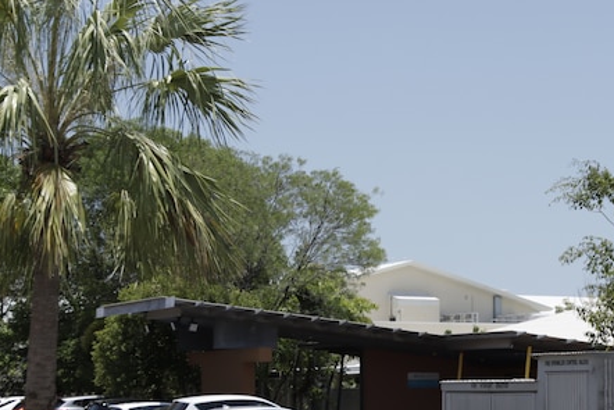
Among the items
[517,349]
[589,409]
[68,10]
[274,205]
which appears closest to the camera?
[68,10]

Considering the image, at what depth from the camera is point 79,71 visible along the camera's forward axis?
14194mm

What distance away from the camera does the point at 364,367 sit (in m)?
41.2

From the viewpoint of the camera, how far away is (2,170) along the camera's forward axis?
15842 mm

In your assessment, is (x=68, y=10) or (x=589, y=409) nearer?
(x=68, y=10)

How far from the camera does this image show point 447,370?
42985 mm

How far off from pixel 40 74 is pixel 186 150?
4.76 metres

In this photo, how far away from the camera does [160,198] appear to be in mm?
14099

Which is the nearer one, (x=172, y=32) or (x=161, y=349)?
(x=172, y=32)

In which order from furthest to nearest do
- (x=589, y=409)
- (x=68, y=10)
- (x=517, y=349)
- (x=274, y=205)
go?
(x=274, y=205) → (x=517, y=349) → (x=589, y=409) → (x=68, y=10)

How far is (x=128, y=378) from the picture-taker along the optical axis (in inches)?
1737

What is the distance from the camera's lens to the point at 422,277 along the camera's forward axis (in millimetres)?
78974

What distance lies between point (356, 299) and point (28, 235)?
41.7m

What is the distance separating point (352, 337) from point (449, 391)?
19.6 meters

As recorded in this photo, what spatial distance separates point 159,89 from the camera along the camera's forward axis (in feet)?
49.4

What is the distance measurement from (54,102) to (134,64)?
1.00m

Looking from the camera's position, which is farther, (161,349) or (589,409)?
(161,349)

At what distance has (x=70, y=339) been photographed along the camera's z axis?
173 ft

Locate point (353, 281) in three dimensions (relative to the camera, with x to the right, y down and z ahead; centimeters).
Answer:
(224, 368, 6048)

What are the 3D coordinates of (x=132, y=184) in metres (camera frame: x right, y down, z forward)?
(-1.96, -0.23, 14.46)

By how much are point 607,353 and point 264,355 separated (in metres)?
22.5

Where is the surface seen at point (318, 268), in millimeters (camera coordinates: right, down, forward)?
(524, 2821, 55491)

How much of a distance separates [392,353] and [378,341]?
1191 mm
